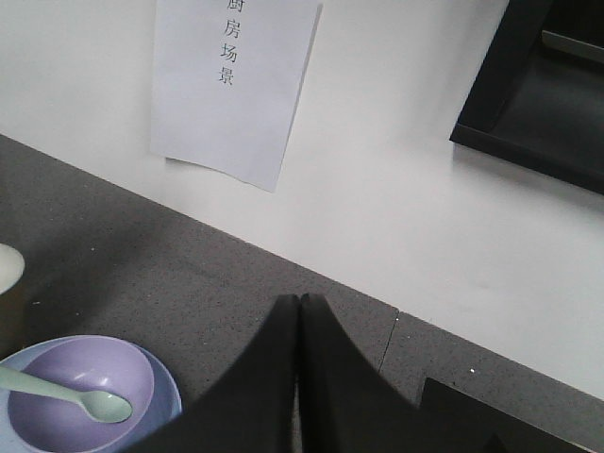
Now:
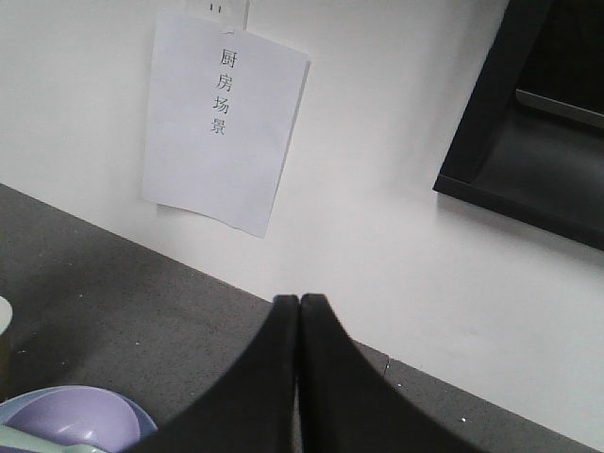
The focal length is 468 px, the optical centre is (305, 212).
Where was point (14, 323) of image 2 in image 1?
[27, 275]
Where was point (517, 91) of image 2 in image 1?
[543, 32]
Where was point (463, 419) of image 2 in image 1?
[472, 370]
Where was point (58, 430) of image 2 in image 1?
[74, 377]
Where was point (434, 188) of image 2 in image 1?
[451, 138]
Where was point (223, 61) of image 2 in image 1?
[230, 5]
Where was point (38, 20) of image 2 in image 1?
out of view
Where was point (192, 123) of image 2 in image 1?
[200, 72]
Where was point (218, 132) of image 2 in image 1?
[226, 82]
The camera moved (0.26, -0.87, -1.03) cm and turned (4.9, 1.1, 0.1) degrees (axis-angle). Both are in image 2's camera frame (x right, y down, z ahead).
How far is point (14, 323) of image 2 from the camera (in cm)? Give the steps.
Match in image 1: (27, 275)
Lens distortion: small
With the camera's turn undone = (27, 275) rotated by (-4.9, -1.1, -0.1) degrees = (10, 318)
Disparity in y = 318 - 323 = -5 px, too small to triangulate
Estimated depth ~ 62.3 cm
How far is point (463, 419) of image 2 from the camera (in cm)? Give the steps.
Match in image 1: (472, 370)
Lens distortion: small
With the camera's turn undone = (472, 370) rotated by (-4.9, -1.1, -0.1) degrees = (468, 414)
Disparity in x = 468 - 463 = 5 px, too small to triangulate
Estimated depth ~ 63.1 cm
